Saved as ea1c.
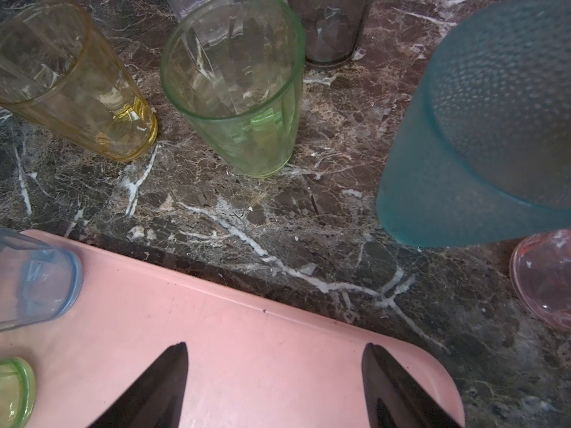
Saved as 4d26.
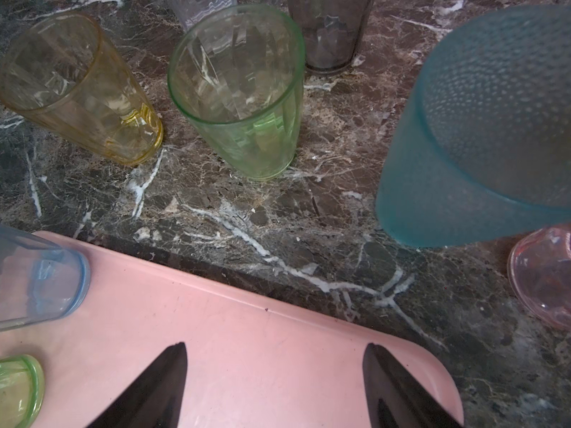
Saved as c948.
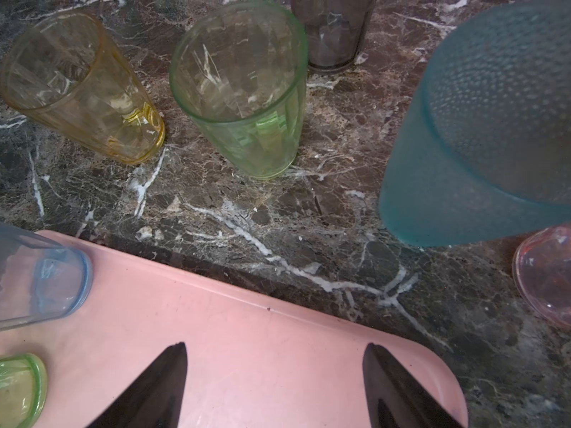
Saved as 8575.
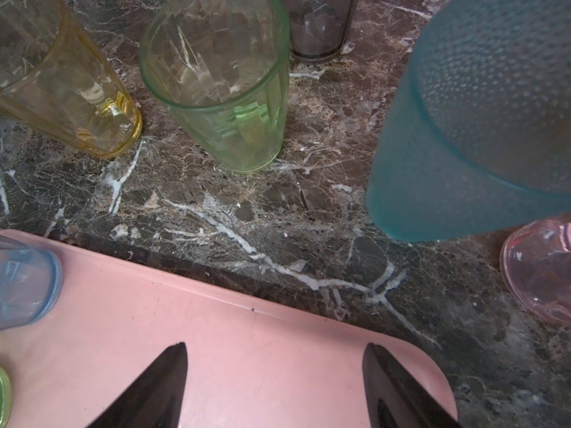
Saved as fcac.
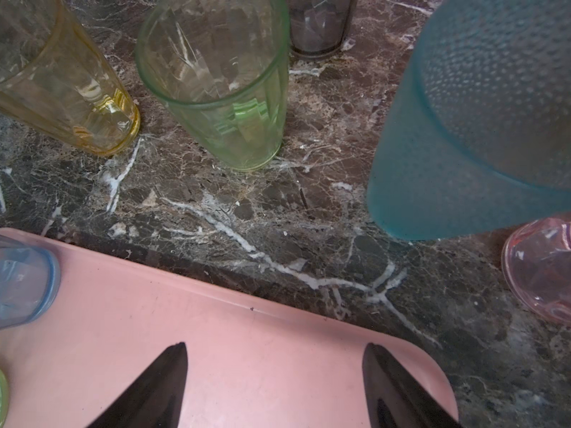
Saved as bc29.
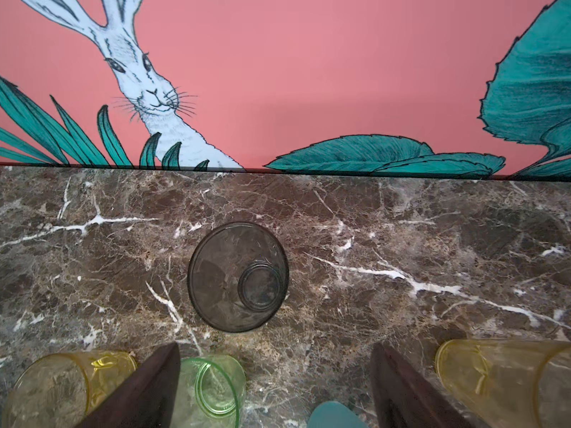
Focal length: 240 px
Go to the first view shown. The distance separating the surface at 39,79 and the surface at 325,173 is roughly 241mm.
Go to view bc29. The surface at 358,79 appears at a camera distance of 247mm.
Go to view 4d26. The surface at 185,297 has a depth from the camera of 194mm.
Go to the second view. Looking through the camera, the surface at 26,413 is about 170mm away.
